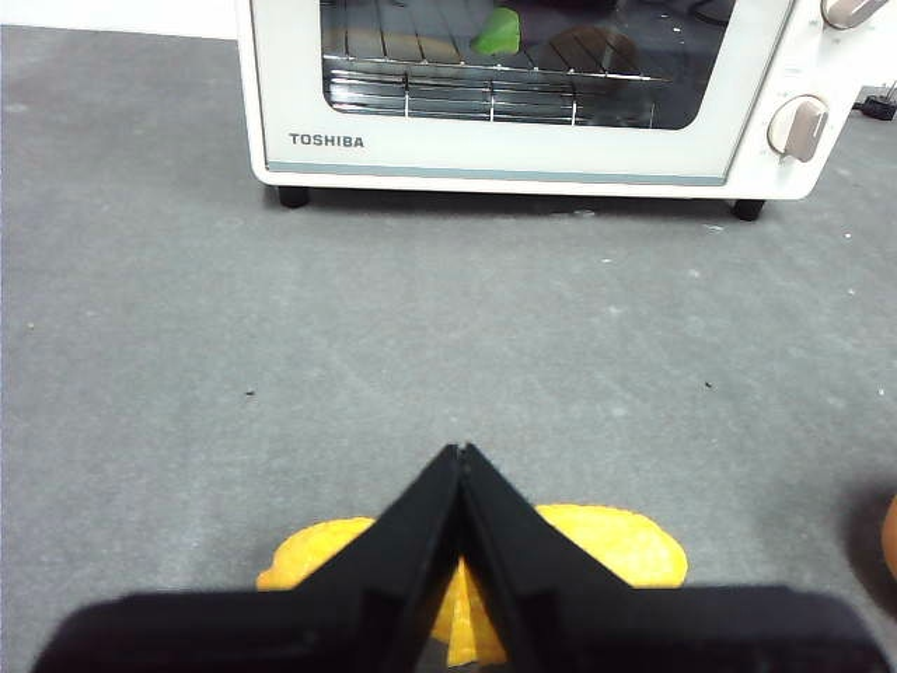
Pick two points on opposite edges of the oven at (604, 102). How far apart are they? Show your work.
Real size: about 35.7 cm
Edge pixels: (245, 102), (852, 102)
Size in the image = 852 - 245 = 607 px
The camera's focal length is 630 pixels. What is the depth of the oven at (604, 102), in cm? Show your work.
Depth = focal length * real size / size in the image = 630 * 35.7 / 607 = 37.1 cm
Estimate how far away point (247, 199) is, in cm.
41.5
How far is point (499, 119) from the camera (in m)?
0.38
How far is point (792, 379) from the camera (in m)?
0.33
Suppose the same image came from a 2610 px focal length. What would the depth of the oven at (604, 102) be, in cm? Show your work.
Depth = focal length * real size / size in the image = 2610 * 35.7 / 607 = 153.5 cm
